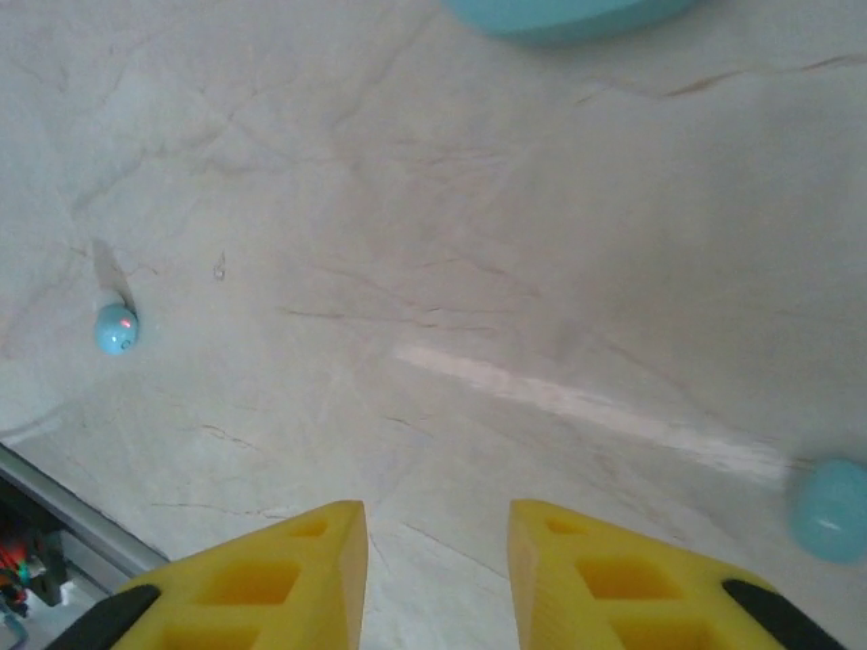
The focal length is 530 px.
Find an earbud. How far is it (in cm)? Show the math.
Pixel: (117, 329)
Endpoints: (116, 293), (116, 354)
Size in pixels = 354 - 293 = 61 px
True size ~ 2.8 cm
Depth = focal length * true size / size in pixels = 530 * 2.8 / 61 = 24.3 cm
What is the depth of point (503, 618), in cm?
17.0
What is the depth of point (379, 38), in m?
0.140
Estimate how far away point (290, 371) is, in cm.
19.0
